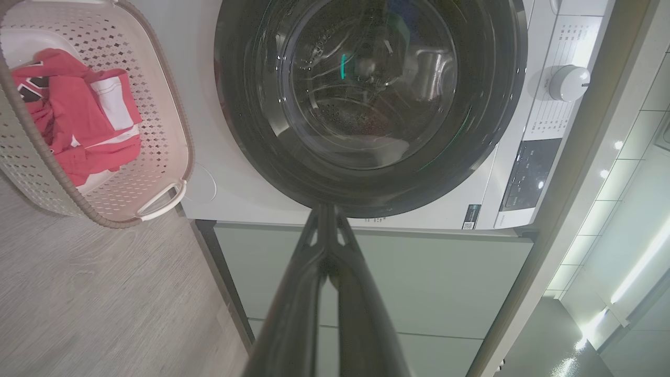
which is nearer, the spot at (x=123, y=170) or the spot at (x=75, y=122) the spot at (x=75, y=122)
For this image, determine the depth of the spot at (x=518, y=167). 50.3 cm
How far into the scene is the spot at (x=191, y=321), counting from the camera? 75.4 cm
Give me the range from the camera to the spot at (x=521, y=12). 34.7 cm
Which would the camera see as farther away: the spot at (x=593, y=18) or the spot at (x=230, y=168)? the spot at (x=230, y=168)
